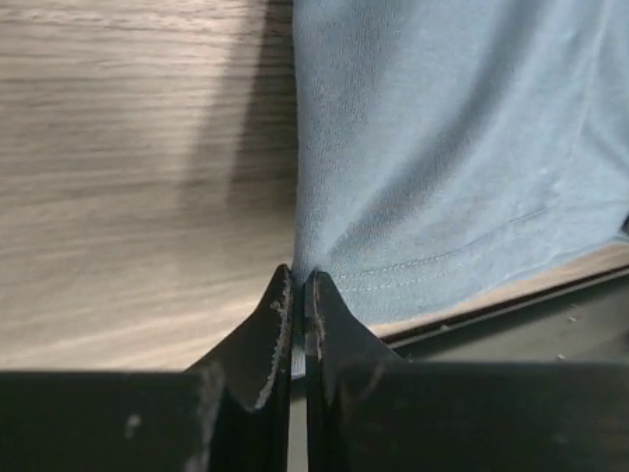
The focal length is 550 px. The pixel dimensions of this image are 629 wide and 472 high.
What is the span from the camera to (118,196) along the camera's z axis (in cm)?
14.2

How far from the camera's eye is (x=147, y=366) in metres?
0.170

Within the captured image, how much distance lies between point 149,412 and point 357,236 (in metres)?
0.149

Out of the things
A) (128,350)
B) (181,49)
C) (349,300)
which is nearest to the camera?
(181,49)

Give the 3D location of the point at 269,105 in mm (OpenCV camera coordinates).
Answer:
(-13, -37, 154)

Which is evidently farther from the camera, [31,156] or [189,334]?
[189,334]

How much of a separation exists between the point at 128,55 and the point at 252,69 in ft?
0.108

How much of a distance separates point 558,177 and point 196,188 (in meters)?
0.152

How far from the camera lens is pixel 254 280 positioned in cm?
17.8

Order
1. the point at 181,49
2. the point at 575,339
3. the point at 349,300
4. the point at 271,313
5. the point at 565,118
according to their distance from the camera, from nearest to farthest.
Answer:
1. the point at 271,313
2. the point at 181,49
3. the point at 349,300
4. the point at 565,118
5. the point at 575,339

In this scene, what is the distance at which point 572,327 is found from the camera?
30.6 centimetres

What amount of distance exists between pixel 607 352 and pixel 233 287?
0.280 metres

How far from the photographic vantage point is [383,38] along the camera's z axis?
0.158m

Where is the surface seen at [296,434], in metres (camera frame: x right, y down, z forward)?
(-0.003, 0.033, 0.091)

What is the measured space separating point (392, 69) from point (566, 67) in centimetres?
8.2

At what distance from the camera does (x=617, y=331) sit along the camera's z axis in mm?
342

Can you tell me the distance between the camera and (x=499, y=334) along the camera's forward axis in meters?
0.268

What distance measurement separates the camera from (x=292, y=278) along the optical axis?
0.456 feet

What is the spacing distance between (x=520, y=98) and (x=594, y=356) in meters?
0.216

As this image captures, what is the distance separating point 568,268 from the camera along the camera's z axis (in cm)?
28.2

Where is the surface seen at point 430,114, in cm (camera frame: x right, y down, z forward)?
(3.8, -4.0, 17.9)

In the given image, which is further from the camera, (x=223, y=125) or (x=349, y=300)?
(x=349, y=300)

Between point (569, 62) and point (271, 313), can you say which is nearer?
point (271, 313)
